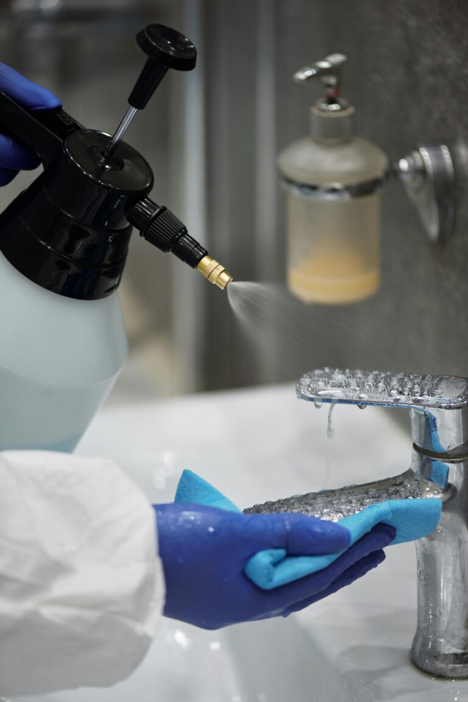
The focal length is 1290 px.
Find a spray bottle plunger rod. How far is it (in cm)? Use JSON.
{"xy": [154, 71], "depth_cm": 78.8}
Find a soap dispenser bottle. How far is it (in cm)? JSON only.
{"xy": [331, 199], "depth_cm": 104.4}
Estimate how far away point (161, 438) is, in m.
1.183
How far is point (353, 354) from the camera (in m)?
1.302
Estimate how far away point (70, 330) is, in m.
0.820
